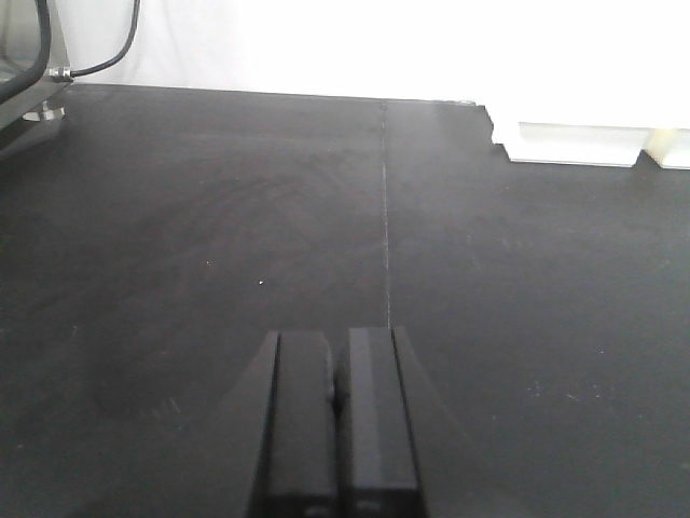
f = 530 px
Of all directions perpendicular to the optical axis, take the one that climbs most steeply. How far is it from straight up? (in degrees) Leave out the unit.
35
